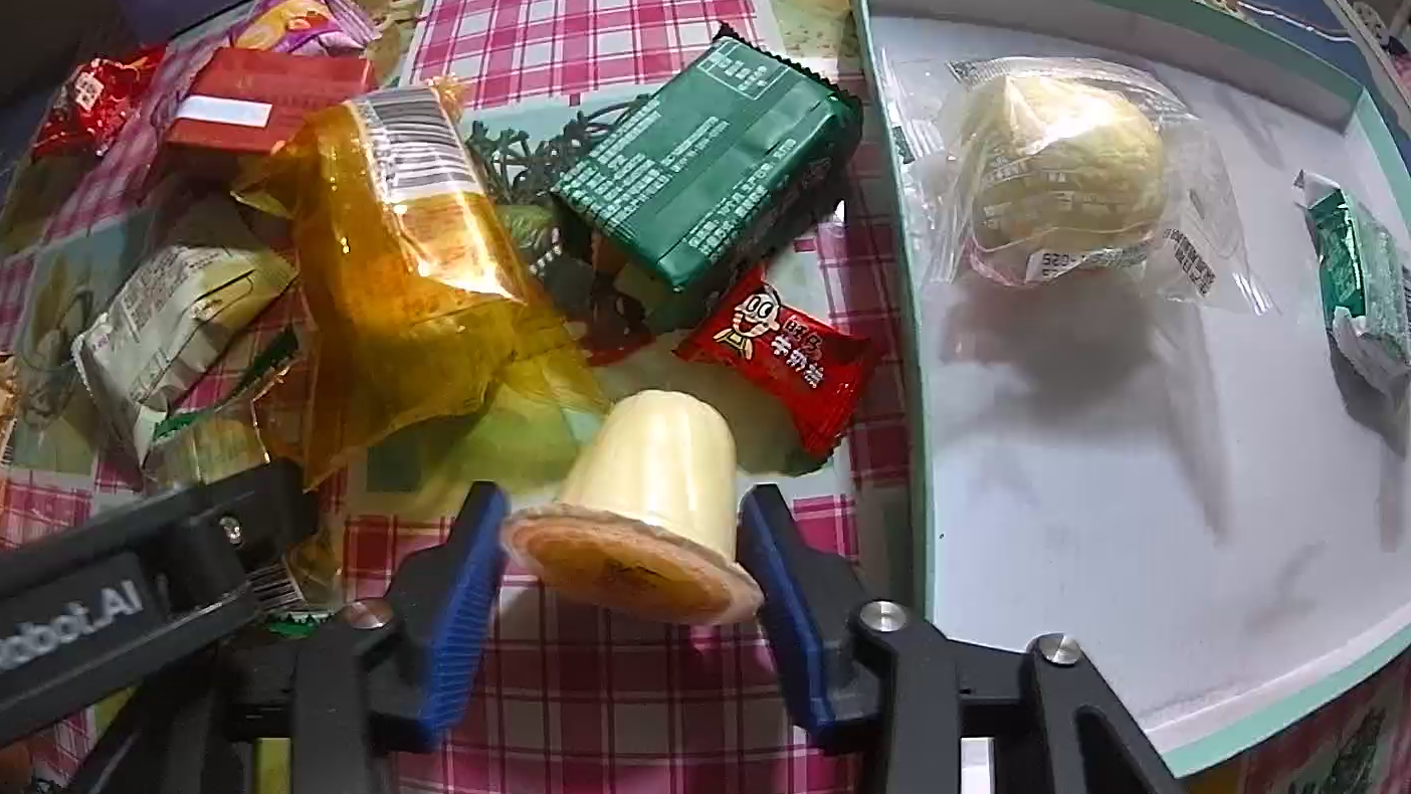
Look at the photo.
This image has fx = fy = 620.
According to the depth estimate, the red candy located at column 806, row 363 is 12.5 cm from the camera.
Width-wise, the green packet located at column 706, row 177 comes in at 4.8 cm.
